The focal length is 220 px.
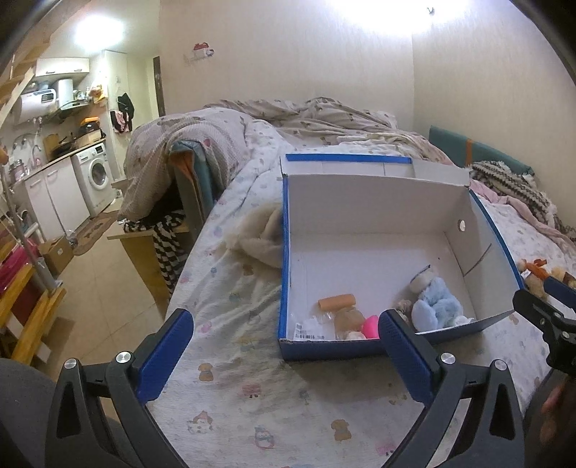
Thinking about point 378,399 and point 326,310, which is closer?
point 378,399

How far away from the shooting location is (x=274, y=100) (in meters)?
1.336

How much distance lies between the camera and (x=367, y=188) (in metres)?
0.309

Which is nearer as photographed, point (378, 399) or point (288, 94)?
point (378, 399)

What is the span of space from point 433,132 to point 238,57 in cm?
154.6

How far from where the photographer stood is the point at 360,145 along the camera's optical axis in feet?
3.351

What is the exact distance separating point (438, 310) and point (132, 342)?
3.554 feet

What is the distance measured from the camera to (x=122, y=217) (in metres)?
0.582

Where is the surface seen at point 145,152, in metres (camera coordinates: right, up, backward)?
(-0.468, 0.311, -0.589)

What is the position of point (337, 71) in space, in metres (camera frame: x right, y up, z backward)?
(0.398, 1.331, -1.284)

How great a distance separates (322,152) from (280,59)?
0.964m

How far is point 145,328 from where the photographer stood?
812 millimetres

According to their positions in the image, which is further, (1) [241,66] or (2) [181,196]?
(1) [241,66]

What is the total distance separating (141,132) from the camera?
2.124 feet

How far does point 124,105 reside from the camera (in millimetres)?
2003

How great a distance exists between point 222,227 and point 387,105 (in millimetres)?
1788

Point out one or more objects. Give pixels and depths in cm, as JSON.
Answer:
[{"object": "blue-edged white cardboard box", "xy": [374, 201], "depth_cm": 32.8}, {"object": "orange-brown toy", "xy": [336, 301], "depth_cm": 29.3}, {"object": "pink toy", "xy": [371, 325], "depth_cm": 24.7}, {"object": "plastic bag", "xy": [309, 329], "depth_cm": 27.1}, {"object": "light blue plush", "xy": [437, 310], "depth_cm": 23.3}, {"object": "cream fluffy cloth", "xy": [259, 237], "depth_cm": 37.9}]

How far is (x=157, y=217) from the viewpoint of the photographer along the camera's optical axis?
2.137 feet
